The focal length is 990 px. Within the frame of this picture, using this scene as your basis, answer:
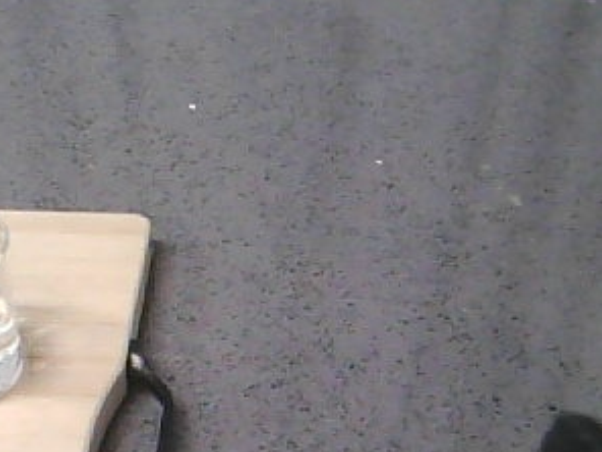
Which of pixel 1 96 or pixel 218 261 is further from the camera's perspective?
pixel 1 96

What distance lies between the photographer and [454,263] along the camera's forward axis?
0.460m

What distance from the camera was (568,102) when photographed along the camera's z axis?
587mm

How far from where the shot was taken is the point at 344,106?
57.8 centimetres

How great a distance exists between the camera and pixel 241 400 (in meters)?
0.385

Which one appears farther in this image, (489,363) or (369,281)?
(369,281)

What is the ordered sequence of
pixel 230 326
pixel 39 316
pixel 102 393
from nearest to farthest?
pixel 102 393 < pixel 39 316 < pixel 230 326

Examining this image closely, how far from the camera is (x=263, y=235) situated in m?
0.472

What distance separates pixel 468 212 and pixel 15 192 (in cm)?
22.6

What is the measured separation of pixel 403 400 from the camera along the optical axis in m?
0.389

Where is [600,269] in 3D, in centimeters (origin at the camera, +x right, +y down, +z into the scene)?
(13.3, 1.9, 46.1)

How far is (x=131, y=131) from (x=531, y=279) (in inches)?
9.09

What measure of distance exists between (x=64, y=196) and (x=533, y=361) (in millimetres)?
238

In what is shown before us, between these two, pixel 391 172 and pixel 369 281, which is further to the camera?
pixel 391 172

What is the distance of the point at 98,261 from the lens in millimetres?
422

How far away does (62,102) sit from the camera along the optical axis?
0.571 meters

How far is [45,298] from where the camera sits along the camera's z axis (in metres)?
0.401

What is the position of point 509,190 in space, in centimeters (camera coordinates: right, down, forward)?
(10.4, -1.8, 51.1)

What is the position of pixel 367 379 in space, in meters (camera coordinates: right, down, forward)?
(0.026, 0.061, 0.397)

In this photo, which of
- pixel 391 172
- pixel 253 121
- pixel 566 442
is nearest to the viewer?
pixel 566 442

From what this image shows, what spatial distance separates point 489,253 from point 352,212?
0.221 feet

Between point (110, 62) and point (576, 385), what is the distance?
13.90 inches

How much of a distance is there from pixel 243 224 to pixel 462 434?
0.510 ft
